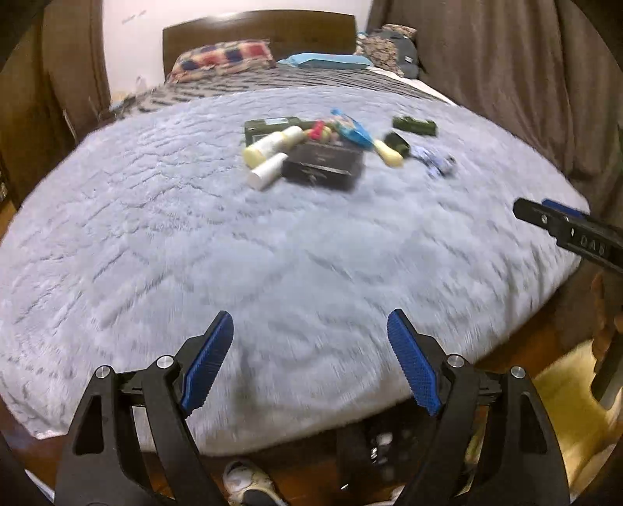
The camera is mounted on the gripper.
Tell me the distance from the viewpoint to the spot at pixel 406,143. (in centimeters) About 28.1 cm
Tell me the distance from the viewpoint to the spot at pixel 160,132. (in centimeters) About 36.1 cm
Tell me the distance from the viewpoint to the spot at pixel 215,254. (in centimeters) About 17.2 cm
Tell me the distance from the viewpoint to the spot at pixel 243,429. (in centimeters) About 11.0 cm
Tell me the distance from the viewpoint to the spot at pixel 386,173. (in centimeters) About 25.9 cm
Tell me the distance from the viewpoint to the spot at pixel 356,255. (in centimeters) About 17.7 cm
